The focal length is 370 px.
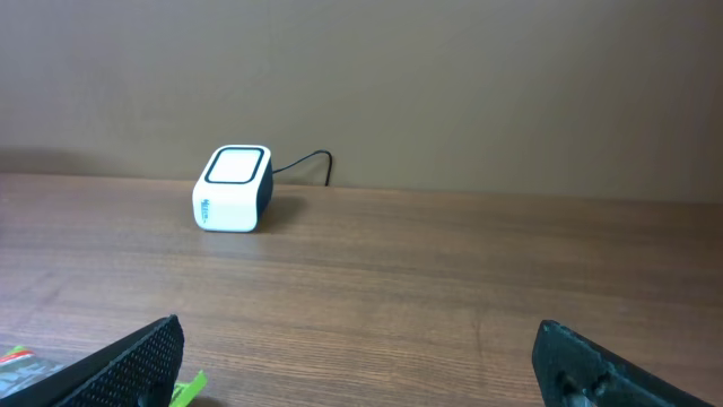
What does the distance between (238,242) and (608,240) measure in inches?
19.05

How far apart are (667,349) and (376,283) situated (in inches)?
10.47

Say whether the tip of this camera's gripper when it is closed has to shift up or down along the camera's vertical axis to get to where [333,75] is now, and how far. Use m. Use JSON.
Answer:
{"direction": "up", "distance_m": 0.231}

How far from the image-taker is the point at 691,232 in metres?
0.493

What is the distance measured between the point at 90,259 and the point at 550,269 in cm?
55.0

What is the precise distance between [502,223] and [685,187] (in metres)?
0.322

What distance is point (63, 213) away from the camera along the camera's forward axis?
55.7 centimetres

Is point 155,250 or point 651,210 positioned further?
point 651,210

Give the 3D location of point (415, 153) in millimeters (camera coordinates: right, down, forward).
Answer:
(94, -81, 604)

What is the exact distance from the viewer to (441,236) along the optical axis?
0.487 m

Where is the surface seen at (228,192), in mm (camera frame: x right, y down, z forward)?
(-170, -12, 480)

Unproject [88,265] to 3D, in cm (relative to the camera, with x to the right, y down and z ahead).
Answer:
(-32.3, 7.5, 43.5)

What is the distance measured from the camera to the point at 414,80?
55.4 centimetres

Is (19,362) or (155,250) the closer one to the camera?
(19,362)

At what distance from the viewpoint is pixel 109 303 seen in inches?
14.77

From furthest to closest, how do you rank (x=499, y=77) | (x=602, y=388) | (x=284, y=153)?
(x=284, y=153) > (x=499, y=77) > (x=602, y=388)

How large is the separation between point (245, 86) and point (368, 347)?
1.495ft

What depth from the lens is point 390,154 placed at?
61.1cm

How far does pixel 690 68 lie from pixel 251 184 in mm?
622

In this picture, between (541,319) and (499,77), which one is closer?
(541,319)

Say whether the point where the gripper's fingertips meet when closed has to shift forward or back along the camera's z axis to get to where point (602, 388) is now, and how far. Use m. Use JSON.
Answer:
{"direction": "back", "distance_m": 0.026}

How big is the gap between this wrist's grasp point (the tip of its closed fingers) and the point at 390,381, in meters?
0.224

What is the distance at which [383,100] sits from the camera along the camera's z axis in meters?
0.573

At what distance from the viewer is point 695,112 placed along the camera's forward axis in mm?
524

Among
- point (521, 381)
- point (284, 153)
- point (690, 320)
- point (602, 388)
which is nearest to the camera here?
point (602, 388)

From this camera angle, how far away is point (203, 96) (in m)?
0.607

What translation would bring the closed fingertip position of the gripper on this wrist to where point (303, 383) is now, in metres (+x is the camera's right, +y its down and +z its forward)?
(-0.043, 0.109, 0.194)
